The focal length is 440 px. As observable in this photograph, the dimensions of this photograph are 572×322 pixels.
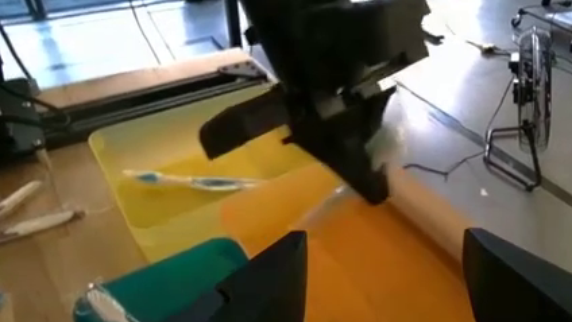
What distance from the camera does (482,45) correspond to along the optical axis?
288.7 cm

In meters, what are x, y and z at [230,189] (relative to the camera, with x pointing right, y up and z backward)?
(-0.063, -0.033, -0.523)

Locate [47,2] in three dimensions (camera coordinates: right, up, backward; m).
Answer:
(-1.639, 1.109, -3.328)

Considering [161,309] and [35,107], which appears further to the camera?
[35,107]

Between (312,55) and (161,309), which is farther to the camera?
(161,309)

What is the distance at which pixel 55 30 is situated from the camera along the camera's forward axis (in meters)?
3.195

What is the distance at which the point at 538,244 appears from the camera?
59.25 inches

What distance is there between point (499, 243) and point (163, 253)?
1.209 ft

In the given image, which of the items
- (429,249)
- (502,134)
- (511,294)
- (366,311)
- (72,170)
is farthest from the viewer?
(502,134)

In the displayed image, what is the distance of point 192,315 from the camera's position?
0.216ft

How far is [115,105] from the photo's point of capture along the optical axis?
2.235ft

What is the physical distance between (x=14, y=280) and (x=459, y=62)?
2.775 m

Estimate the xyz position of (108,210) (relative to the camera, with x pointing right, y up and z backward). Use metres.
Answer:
(-0.192, -0.055, -0.512)

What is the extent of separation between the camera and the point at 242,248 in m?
0.373

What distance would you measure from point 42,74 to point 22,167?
94.22 inches

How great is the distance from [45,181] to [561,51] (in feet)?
10.712

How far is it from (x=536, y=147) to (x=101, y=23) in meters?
2.951

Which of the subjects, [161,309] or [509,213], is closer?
[161,309]

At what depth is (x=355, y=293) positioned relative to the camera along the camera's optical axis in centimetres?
40.4

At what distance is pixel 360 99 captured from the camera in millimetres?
290

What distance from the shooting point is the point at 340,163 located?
0.970 ft

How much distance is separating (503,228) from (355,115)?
1535 millimetres

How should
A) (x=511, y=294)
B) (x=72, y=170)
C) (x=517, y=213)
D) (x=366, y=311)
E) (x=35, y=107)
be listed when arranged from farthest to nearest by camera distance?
(x=517, y=213)
(x=35, y=107)
(x=72, y=170)
(x=366, y=311)
(x=511, y=294)
